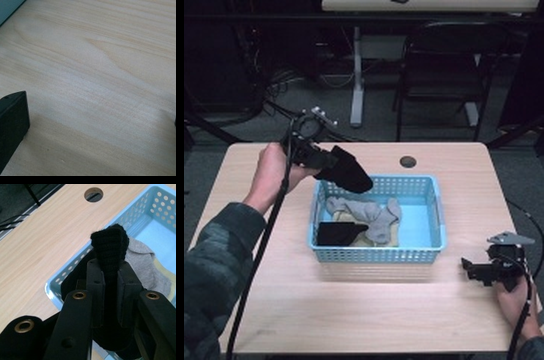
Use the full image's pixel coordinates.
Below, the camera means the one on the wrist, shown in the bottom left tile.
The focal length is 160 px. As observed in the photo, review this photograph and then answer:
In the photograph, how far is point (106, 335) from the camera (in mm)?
109

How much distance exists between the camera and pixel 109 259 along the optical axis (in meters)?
0.096

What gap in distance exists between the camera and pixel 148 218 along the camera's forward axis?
36.7 centimetres

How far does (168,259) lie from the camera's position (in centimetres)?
33.3

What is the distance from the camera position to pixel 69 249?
0.374 m

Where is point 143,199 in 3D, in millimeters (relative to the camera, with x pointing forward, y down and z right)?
(313, -145, 112)

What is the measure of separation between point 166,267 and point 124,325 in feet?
0.926

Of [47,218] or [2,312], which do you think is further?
[47,218]

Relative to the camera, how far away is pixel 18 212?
4.084 feet

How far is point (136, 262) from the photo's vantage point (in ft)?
1.075

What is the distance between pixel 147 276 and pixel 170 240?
0.112 m

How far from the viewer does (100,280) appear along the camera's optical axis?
0.088 metres

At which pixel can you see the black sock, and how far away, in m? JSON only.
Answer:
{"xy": [109, 244], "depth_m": 0.094}

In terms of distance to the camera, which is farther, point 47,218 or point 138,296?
point 47,218

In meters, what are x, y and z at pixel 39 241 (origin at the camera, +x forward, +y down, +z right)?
(0.391, -0.074, -0.117)

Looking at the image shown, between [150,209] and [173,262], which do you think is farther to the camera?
[150,209]

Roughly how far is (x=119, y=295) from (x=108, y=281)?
1.2 centimetres

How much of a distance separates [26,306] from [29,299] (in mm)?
16
